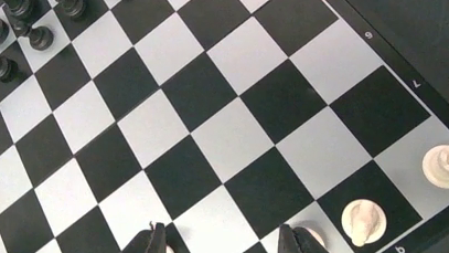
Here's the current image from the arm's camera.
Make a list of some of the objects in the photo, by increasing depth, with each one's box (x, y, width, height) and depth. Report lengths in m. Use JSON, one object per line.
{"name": "white chess piece", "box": [342, 199, 45, 47], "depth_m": 0.174}
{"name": "black chess piece", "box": [13, 21, 41, 30], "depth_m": 0.267}

